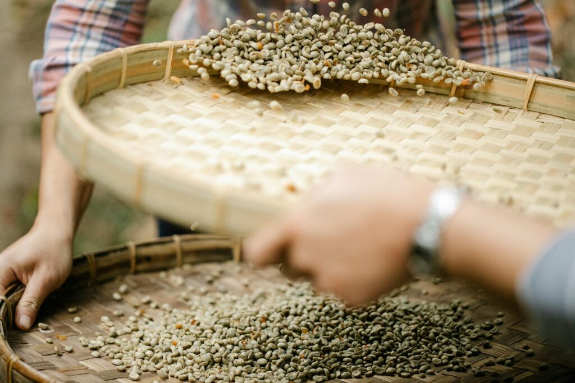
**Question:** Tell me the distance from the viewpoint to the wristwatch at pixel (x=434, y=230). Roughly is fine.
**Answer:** ~60 centimeters.

